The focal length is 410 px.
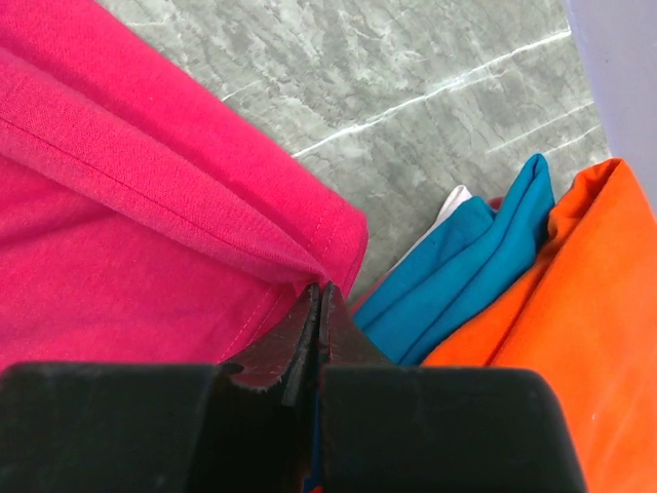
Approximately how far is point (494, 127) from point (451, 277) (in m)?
0.108

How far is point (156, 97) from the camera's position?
0.144 meters

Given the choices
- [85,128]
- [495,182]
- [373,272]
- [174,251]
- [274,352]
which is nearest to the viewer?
[274,352]

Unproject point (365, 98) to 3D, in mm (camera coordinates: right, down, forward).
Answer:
(13, -67, 184)

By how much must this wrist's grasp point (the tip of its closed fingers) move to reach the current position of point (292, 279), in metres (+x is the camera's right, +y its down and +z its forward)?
(-0.013, -0.004, 0.015)

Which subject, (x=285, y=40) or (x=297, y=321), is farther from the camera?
(x=285, y=40)

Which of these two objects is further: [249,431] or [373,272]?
[373,272]

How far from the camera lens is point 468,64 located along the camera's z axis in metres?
0.205

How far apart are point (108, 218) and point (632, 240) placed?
0.203 meters

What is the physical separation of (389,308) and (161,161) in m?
0.100

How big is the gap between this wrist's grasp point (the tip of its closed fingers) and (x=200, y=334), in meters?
0.056

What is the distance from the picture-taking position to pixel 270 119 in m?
0.168

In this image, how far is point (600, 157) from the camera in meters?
0.263

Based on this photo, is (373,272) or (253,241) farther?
(373,272)

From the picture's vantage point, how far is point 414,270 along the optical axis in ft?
0.543

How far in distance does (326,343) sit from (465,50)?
0.177 metres

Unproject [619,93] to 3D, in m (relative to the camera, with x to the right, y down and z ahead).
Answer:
(0.171, -0.091, 0.242)

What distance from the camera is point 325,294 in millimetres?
133

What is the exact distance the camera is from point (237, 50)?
0.515 ft

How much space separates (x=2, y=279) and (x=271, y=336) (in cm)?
10.5

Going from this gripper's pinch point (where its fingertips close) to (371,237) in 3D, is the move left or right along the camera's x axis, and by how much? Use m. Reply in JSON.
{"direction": "right", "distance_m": 0.022}

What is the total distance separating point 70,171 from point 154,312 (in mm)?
59

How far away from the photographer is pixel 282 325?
0.337ft

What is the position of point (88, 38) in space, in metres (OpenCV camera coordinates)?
(-0.083, -0.069, 0.133)

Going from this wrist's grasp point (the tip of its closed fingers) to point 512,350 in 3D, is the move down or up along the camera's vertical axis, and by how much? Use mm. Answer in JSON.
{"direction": "down", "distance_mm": 19}

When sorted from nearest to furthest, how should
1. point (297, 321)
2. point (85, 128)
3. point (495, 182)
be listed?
point (297, 321)
point (85, 128)
point (495, 182)

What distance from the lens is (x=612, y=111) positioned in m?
0.251
